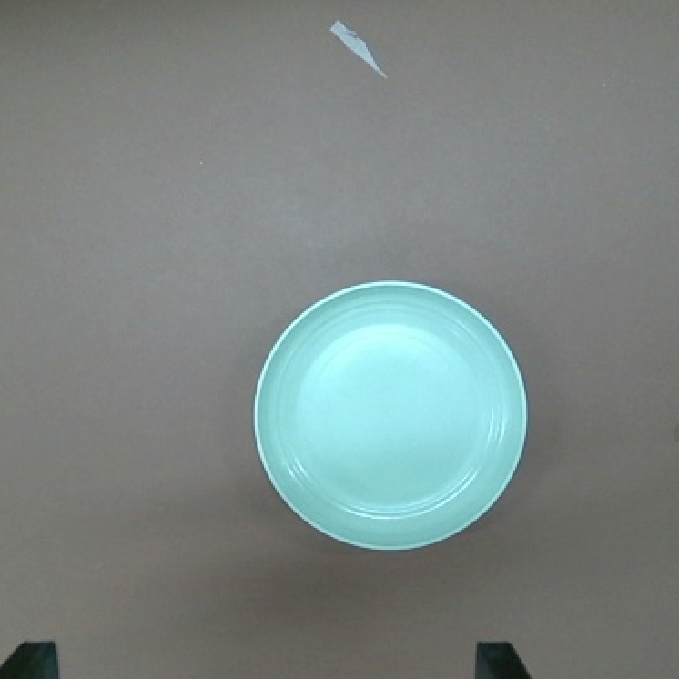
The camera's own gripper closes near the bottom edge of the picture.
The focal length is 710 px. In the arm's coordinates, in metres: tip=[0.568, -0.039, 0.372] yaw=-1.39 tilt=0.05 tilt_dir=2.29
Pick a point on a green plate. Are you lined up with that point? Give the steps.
Green plate: at (390, 399)
Going straight down, the gripper lands at: (323, 415)
Gap right in the image: about 0.051 m
Gap up in the image: about 0.011 m
Image right, in the arm's axes = (cos(yaw), sin(yaw)) = (cos(-1.39), sin(-1.39)) = (0.180, -0.984)
Image up, in the arm's axes = (-sin(yaw), cos(yaw)) = (0.984, 0.180)
Move = gap right * image right + gap up * image up = 0.051 * (0.180, -0.984) + 0.011 * (0.984, 0.180) = (0.020, -0.048) m
New position = tip + move = (0.568, -0.039) + (0.020, -0.048) = (0.588, -0.087) m
Length of the move = sqrt(0.020^2 + (-0.048)^2) = 0.052 m
Lined up (within 0.02 m)? 0.052 >= 0.02, so no
